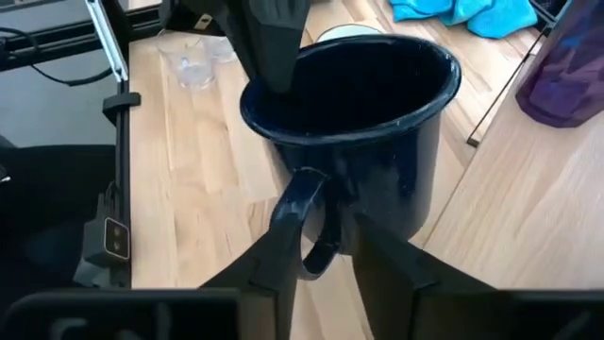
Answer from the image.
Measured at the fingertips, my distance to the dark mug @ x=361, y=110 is 109 millimetres.
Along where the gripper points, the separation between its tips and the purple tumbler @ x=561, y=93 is 152 millimetres.
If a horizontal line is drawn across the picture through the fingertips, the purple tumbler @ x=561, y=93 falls above it.
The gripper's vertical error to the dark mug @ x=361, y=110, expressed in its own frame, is 24 millimetres up.
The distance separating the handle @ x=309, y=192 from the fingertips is 15 millimetres.
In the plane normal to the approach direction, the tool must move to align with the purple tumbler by 196 millimetres to the right and 30 millimetres up.
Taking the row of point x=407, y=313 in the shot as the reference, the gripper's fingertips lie above it.
